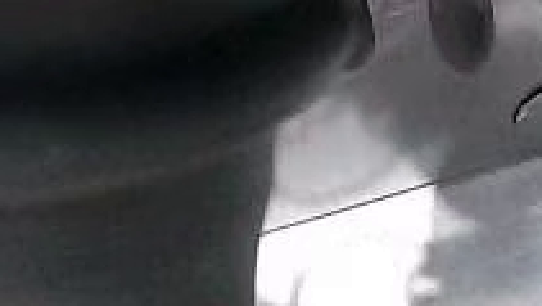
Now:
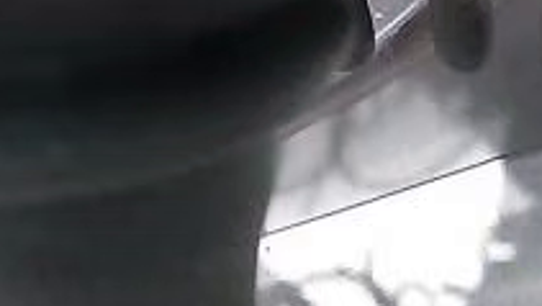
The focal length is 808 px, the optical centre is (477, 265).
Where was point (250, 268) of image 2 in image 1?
on the gripper
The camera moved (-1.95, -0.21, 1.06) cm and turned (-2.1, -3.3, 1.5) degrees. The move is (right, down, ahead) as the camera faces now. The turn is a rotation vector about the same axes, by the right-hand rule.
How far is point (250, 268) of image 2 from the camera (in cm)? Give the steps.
In image 1: it moves with the camera, so can't triangulate
Depth by eye ≈ 6.9 cm
